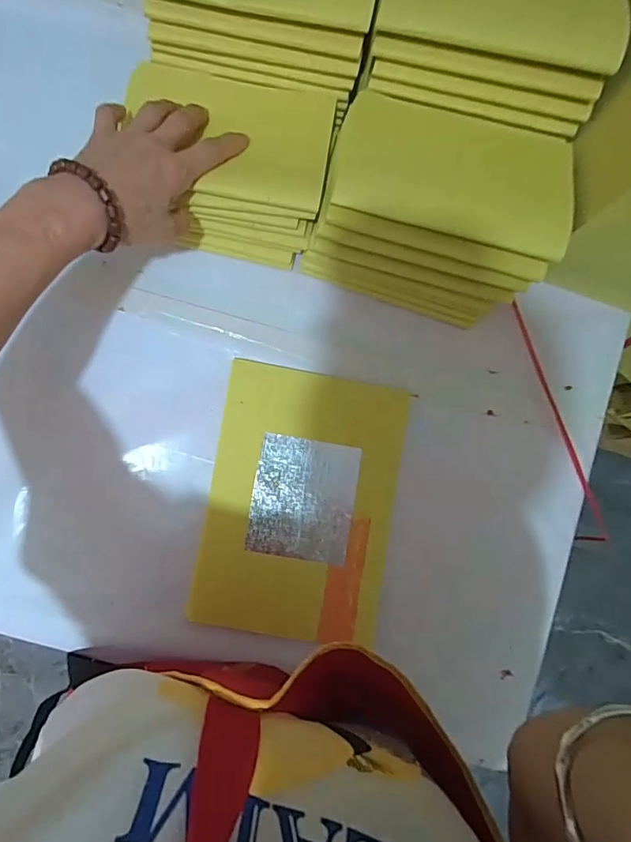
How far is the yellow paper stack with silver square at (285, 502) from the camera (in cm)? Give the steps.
Edges: (325, 375), (277, 637)
True size ≈ 23.4 cm
Apparent size = √((325 - 277)² + (637 - 375)²) = 266 px
Focal length ≈ 490 px
Distance from the camera = focal length × true size / apparent size = 490 × 23.4 / 266 = 43.1 cm
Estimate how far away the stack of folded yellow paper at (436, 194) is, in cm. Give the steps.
Edges: (326, 180), (566, 249)
True size ≈ 19.8 cm
Apparent size = √((566 - 326)² + (249 - 180)²) = 250 px
Distance from the camera = focal length × true size / apparent size = 490 × 19.8 / 250 = 38.8 cm
